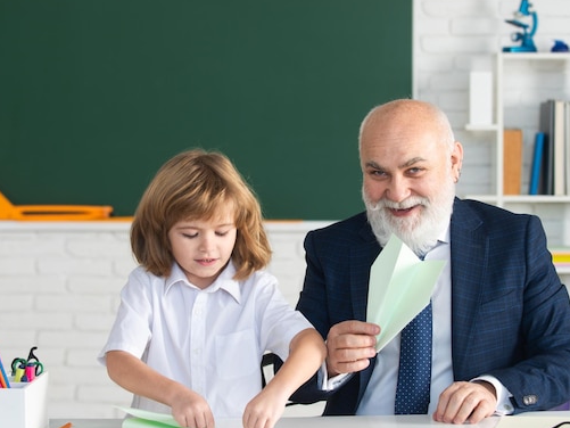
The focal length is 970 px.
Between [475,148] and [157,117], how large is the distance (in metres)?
1.28

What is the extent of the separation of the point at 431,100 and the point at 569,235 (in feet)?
2.55

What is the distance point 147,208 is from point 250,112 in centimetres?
201

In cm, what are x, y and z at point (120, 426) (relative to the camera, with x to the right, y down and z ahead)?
(-28, 35, 161)

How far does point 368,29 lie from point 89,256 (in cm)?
141

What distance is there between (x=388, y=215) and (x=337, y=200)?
1749 mm

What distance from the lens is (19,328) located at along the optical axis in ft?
12.4

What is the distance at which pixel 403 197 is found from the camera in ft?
6.72

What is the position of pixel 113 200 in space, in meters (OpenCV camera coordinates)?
(-0.68, -0.05, 3.85)

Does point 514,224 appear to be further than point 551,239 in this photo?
No

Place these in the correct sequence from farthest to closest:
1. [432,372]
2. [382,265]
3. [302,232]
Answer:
[302,232] → [432,372] → [382,265]

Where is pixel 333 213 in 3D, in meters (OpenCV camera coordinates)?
(0.19, 0.00, 3.84)

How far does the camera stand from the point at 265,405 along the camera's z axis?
1.51 meters

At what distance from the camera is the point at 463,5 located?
3.87 meters

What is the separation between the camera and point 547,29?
3871mm

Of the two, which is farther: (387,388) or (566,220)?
(566,220)

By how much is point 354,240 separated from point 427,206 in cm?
19

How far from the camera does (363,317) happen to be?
2064 millimetres

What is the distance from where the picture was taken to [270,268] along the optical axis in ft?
12.3

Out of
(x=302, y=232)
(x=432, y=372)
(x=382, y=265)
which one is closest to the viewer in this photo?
(x=382, y=265)

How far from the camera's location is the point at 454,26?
3.87 m

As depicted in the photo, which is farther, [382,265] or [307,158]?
[307,158]

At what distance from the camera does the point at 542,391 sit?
1839mm
